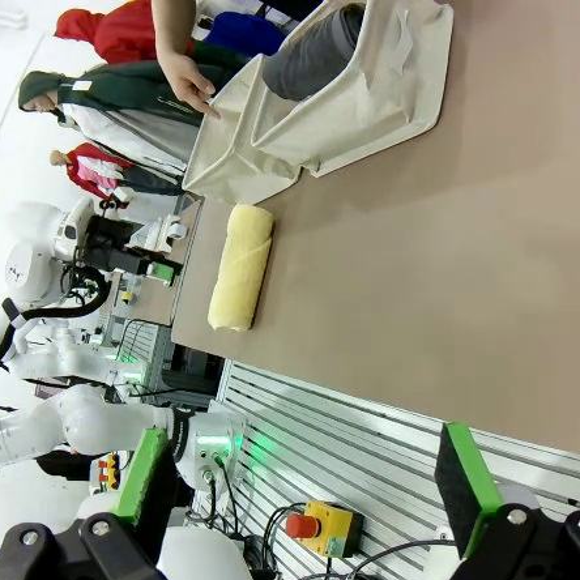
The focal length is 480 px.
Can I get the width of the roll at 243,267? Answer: The roll at 243,267: about 7.6 cm.
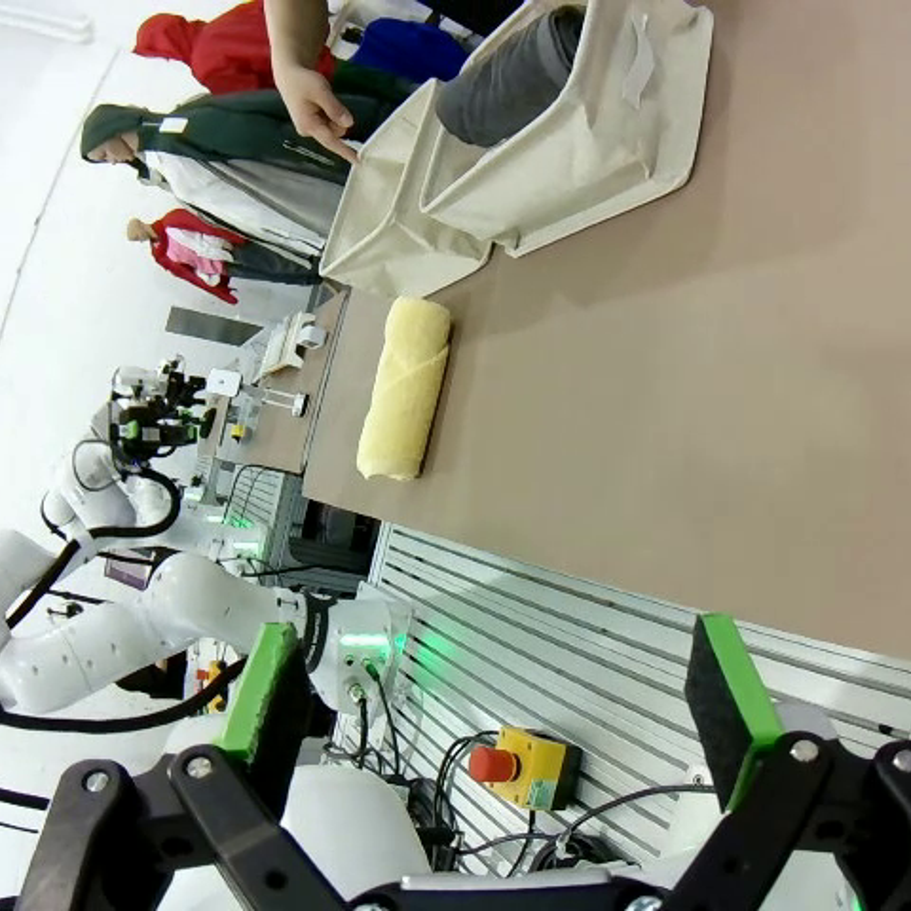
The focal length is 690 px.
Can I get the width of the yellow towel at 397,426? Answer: The yellow towel at 397,426: about 7.6 cm.
